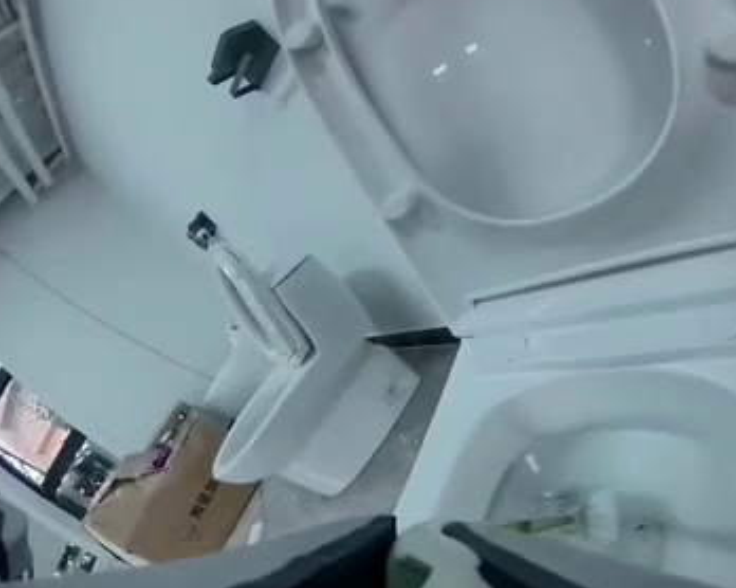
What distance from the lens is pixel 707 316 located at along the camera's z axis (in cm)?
16.6

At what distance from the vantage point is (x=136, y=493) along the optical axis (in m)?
1.31

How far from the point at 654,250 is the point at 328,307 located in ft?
2.95

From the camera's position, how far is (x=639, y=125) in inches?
7.56

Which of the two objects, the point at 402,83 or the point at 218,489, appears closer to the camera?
the point at 402,83

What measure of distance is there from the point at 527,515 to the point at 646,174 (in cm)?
37.3

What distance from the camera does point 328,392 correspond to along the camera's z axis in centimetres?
99.8

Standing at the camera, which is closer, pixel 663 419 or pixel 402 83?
pixel 663 419

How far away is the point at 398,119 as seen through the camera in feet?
1.00

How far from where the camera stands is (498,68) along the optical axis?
258 mm

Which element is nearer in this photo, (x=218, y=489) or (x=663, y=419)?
(x=663, y=419)

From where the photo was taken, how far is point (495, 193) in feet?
0.98

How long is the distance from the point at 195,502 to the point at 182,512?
0.286 feet

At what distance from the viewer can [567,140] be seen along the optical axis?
0.832ft

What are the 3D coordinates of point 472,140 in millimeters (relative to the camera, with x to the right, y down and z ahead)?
(98, -155, 302)

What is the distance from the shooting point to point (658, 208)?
0.19 meters

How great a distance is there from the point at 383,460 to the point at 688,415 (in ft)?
3.25

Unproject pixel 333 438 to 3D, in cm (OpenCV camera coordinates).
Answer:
(-12.9, 48.8, 101.9)

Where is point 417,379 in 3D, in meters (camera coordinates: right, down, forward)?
(0.192, 0.332, 1.205)

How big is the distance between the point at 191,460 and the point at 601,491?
171.4 cm

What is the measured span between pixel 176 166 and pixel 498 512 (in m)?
1.68

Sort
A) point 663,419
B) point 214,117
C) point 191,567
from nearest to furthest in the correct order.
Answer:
point 191,567
point 663,419
point 214,117

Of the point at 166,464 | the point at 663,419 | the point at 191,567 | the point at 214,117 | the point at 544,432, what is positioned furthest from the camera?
the point at 166,464
